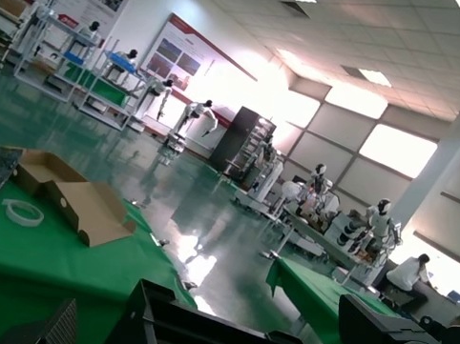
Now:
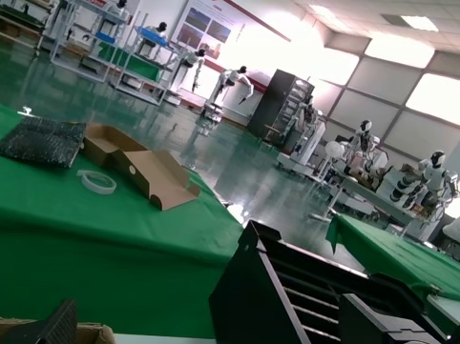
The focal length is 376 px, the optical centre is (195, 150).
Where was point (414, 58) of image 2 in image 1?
[369, 109]
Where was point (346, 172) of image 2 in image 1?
[298, 213]
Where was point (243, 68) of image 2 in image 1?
[209, 102]
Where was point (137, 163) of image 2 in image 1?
[70, 196]
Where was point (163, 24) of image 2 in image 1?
[134, 51]
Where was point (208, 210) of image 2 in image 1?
[141, 248]
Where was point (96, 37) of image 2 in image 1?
[65, 57]
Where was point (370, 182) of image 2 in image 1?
[320, 225]
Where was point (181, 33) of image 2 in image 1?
[152, 62]
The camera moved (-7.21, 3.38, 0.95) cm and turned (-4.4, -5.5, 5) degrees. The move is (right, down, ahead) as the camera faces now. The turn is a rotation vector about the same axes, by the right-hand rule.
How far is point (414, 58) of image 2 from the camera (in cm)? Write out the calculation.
Same point in image 1: (369, 109)
Lens distortion: small
Corrected for the turn = (369, 109) rotated by (4.4, 5.5, -5) degrees = (412, 59)
Parallax in x = 412 - 414 = -2 px, too small to triangulate
Depth ≈ 826.0 cm
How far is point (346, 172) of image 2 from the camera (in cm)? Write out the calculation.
Same point in image 1: (298, 213)
Lens distortion: small
Corrected for the turn = (298, 213) rotated by (4.4, 5.5, -5) degrees = (341, 174)
Parallax in x = 341 - 346 = -5 px, too small to triangulate
Depth ≈ 465.7 cm
